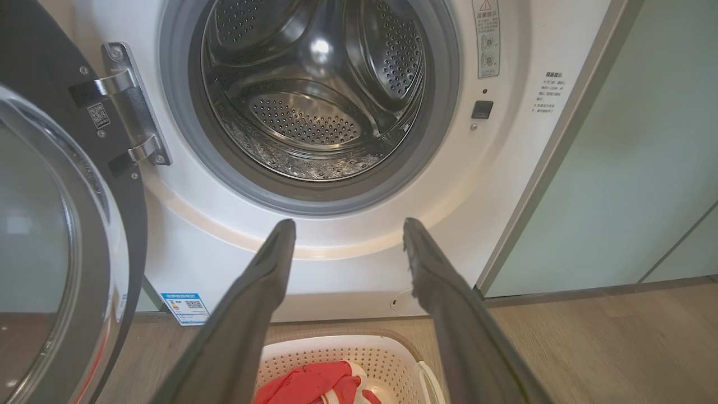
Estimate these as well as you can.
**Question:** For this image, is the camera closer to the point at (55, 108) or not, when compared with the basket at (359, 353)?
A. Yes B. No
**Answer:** A. Yes

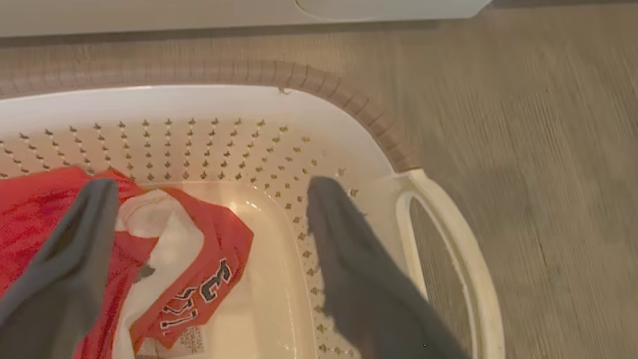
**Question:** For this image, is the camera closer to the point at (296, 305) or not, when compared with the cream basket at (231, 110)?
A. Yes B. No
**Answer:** B. No

